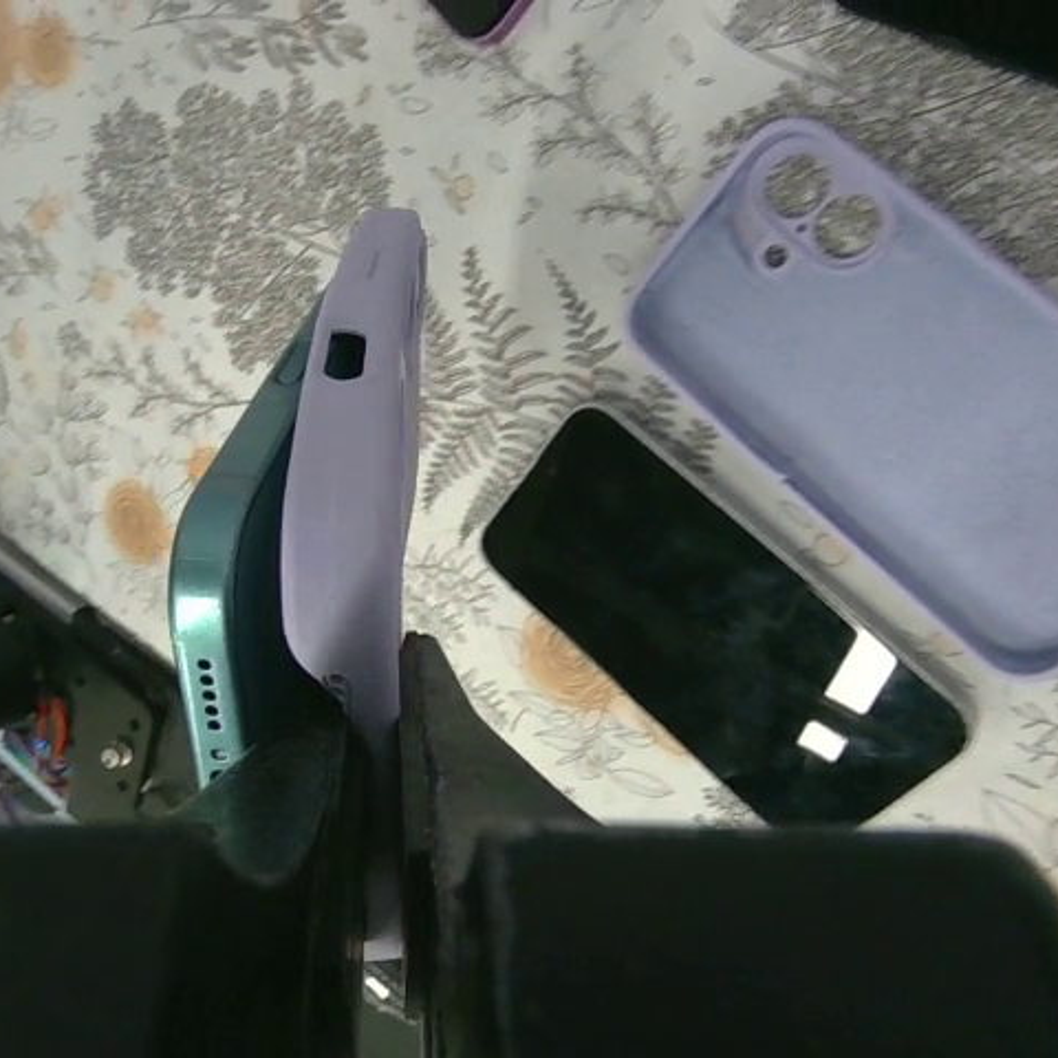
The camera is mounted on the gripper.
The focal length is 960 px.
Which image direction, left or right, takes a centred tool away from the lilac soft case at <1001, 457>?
left
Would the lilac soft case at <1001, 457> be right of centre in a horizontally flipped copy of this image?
no
